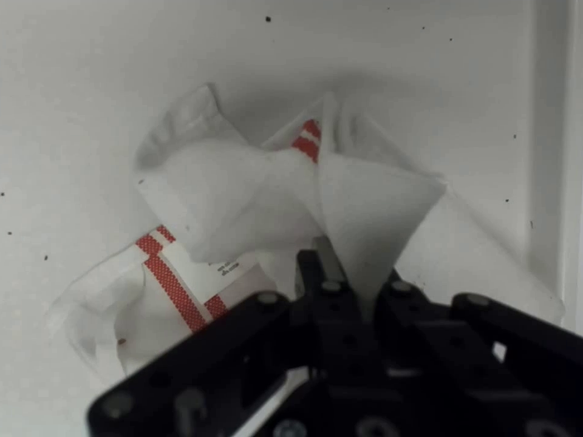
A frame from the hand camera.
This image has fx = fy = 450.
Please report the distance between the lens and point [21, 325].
0.24 m

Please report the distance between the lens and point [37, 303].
0.24 m

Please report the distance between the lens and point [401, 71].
0.28 m

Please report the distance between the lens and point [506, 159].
0.30 m

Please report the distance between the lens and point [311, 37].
0.26 m

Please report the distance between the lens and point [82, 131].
0.24 m

